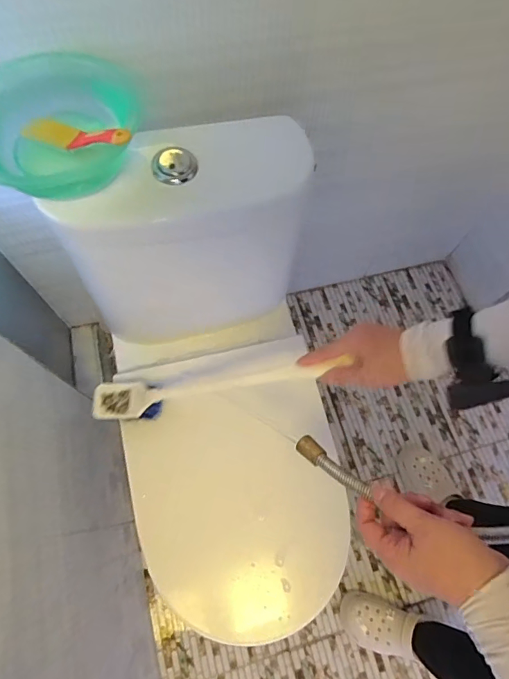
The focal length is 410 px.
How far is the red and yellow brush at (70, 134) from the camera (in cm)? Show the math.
Opposite edges: (22, 130), (128, 144)
True size parallel to the image plane ≈ 11.9 cm
Size in pixels = √((128 − 22)² + (144 − 130)²) = 107 px
Depth = focal length × true size / size in pixels = 410 × 11.9 / 107 = 45.6 cm
